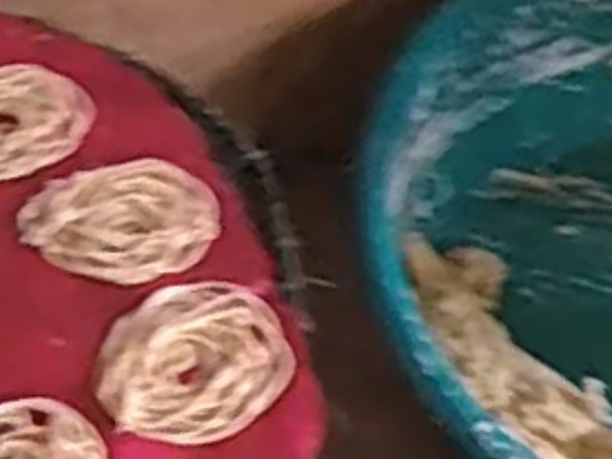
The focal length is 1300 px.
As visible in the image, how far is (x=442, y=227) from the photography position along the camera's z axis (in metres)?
0.860

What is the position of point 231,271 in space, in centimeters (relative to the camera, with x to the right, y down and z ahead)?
(-3.2, 1.8, 57.3)

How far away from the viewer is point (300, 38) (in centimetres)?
83.7

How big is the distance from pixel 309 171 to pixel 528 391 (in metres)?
0.235

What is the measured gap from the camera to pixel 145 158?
0.602 metres

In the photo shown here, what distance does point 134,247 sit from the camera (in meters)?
0.577

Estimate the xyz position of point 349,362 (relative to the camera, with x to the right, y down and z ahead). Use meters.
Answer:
(0.028, 0.085, 0.838)

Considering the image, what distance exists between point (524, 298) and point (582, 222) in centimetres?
8.3

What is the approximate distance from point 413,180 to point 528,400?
0.534 feet

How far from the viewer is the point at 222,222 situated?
58.1cm

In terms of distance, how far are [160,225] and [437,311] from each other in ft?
0.824

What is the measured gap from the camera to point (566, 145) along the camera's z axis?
929 mm

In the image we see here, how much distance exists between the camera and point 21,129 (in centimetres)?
61.4

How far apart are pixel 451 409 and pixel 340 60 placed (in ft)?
1.007

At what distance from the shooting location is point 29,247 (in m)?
0.580

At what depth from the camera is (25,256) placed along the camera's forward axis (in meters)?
0.579

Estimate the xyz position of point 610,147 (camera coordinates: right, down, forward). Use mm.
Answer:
(220, -59, 929)
